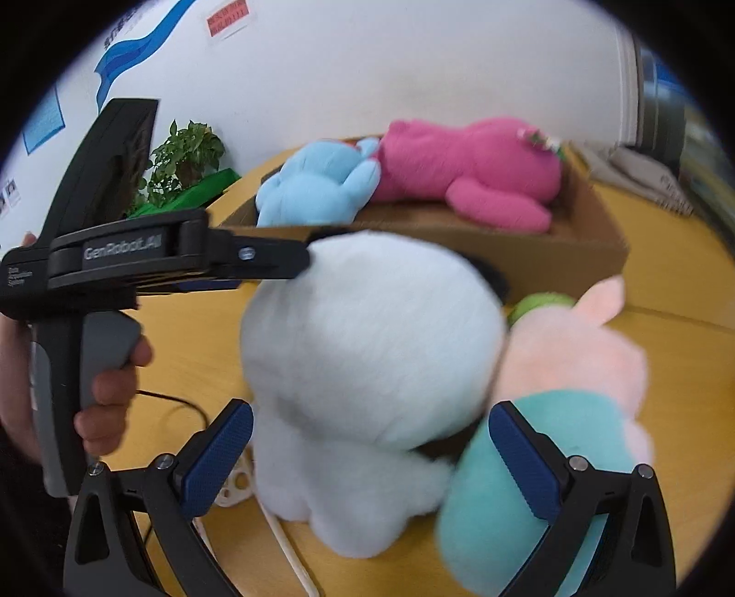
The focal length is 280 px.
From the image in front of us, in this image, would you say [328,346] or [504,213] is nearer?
[328,346]

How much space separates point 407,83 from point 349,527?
107.4 centimetres

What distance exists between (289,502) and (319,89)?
116.7 cm

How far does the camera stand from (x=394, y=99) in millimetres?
760

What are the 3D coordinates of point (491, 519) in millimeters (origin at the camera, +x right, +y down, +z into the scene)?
(45, 74, 77)

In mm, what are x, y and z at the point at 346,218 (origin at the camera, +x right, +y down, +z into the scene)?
(-27, -119, 322)

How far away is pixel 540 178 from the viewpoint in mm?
280

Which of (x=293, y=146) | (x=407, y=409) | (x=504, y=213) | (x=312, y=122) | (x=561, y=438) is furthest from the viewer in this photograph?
(x=293, y=146)

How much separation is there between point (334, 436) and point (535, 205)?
1.107ft

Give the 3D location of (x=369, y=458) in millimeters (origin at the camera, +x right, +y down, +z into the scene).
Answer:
(0, 70, 129)

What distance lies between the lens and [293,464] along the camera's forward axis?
14.2 cm

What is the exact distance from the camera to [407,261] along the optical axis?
0.139 meters

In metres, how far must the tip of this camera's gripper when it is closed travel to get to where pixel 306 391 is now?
0.031

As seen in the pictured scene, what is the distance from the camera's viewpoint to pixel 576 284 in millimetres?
197

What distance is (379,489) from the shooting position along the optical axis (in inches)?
4.87

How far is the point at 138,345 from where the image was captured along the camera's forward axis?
11.2 centimetres

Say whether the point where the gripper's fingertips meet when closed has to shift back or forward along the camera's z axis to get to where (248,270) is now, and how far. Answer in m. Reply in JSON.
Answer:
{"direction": "back", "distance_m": 0.021}

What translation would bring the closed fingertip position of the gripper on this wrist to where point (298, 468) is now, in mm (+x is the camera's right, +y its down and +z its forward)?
(-41, 49, 11)

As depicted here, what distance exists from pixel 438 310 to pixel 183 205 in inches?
51.49

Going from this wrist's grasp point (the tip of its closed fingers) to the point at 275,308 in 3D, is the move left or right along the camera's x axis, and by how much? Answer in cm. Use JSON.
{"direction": "left", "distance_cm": 4.8}

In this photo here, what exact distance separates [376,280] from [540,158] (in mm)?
310

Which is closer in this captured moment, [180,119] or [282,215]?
[282,215]

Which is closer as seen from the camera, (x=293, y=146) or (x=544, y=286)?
(x=544, y=286)

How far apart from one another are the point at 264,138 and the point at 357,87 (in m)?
0.490

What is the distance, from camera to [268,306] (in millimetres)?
140

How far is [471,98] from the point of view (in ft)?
2.211

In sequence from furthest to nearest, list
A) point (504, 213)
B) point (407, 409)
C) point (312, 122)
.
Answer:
point (312, 122) → point (504, 213) → point (407, 409)
